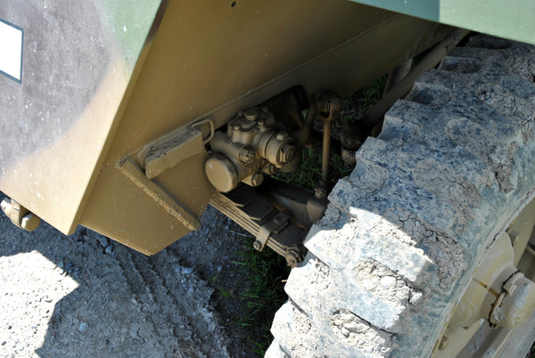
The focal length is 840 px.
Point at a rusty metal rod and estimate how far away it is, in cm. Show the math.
Position in the image: (325, 151)
Opposite edges: (324, 183), (327, 120)
Apparent size = √((327 − 324)² + (183 − 120)²) = 63 px
Physical size ≈ 21.0 cm
Distance = focal length × physical size / apparent size = 840 × 21.0 / 63 = 280.0 cm
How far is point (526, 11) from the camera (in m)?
1.772
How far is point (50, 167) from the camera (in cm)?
236.1
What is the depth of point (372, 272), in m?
2.128
